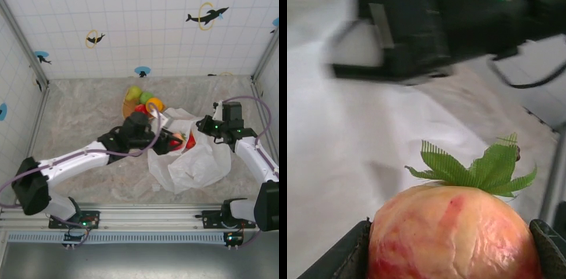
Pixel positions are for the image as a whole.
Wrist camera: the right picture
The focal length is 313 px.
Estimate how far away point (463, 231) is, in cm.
7.2
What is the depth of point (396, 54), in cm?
16.7
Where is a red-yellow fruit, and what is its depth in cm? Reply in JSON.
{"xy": [455, 252], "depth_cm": 7.0}
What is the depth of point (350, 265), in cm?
7.0
